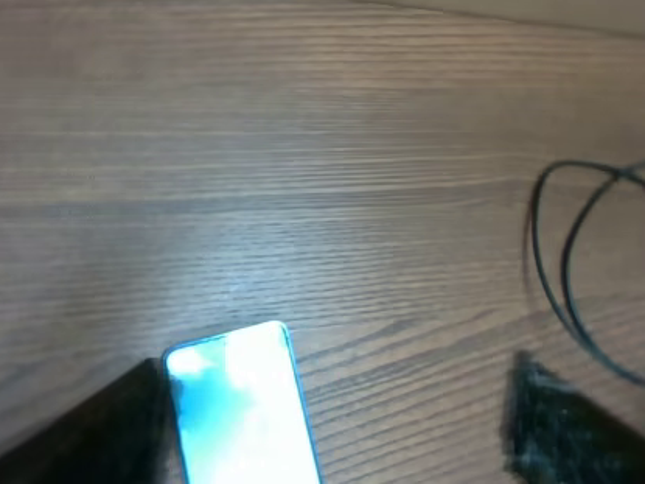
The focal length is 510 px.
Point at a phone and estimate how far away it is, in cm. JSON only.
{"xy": [244, 439], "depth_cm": 29.5}
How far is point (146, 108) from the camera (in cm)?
33.4
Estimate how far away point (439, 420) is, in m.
0.346
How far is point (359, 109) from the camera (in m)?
0.388
